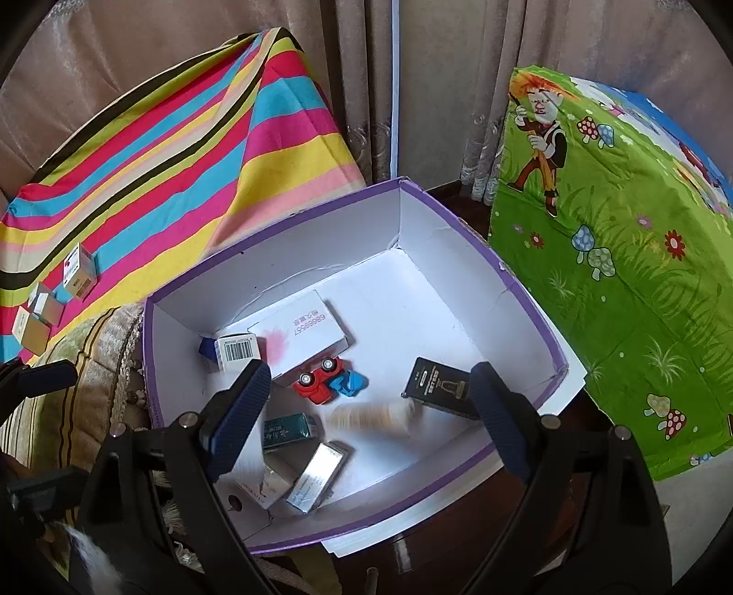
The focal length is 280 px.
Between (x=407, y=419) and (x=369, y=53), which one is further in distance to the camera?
(x=369, y=53)

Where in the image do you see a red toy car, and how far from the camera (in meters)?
(319, 380), 0.253 meters

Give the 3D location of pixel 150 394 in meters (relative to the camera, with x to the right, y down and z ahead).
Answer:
(-0.180, 0.089, 0.164)

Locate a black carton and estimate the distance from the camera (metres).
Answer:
(438,385), 0.237 metres

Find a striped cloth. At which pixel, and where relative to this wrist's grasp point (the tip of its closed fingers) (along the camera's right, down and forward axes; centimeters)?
(183, 160), offset (-30.7, -23.9, 22.3)

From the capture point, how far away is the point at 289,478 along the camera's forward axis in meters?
0.204

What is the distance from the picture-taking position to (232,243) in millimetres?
238

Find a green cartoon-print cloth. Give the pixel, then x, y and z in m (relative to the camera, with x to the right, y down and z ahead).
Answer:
(609,256), at (0.360, -0.042, 0.310)

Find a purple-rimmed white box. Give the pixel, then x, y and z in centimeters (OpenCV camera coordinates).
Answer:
[515,287], at (11.7, 0.2, 20.8)

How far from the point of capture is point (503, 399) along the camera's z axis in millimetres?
82

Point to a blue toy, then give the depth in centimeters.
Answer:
(351, 382), 26.2 centimeters

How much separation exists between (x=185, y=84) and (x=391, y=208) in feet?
2.076

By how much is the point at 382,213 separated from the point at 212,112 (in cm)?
44.3

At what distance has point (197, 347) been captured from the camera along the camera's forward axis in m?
0.278

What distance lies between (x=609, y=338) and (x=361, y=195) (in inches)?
18.30

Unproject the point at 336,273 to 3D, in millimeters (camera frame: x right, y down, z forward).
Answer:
(-43, -15, 349)

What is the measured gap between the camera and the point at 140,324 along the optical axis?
0.657 ft

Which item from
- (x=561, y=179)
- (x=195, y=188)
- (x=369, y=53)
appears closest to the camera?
(x=195, y=188)

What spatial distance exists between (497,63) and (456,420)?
89.7 centimetres

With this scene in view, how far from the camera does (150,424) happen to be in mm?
150

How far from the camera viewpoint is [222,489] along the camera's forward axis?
0.588ft

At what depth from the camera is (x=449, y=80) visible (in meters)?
0.645

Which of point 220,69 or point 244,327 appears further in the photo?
point 220,69
